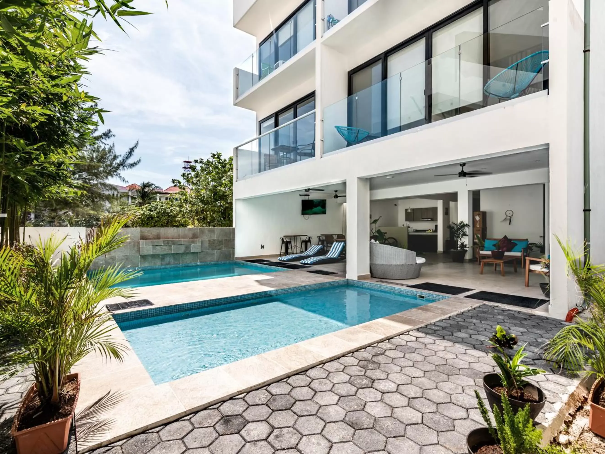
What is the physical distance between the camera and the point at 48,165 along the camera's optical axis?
3786mm

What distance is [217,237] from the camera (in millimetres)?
12143

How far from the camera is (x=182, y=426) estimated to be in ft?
6.92

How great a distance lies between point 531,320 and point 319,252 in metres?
8.10

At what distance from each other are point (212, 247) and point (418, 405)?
10605 mm

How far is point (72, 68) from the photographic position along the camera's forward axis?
3134mm

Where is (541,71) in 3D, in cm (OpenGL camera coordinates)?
(360, 233, -474)

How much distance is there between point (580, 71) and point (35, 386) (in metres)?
7.26

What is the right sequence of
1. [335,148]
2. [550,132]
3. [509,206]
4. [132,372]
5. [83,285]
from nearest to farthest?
[83,285], [132,372], [550,132], [335,148], [509,206]

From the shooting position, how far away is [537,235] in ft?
36.0

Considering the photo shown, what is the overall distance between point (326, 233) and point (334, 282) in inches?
318

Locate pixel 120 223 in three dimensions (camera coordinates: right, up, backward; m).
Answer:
(-1.23, 0.02, -2.16)

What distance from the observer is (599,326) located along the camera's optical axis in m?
2.17

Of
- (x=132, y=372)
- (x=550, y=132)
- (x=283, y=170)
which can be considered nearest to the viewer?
(x=132, y=372)

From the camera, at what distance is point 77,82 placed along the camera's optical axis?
316cm

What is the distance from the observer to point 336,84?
347 inches

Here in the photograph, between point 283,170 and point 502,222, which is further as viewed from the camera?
point 502,222

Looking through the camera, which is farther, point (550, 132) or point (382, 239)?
point (382, 239)

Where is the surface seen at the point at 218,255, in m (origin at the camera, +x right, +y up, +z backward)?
(-3.20, -1.07, -12.19)

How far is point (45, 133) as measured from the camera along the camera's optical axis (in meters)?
3.67

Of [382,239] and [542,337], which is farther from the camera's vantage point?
[382,239]

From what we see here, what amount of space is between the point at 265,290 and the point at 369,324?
9.52ft

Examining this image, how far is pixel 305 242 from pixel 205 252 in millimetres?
4522
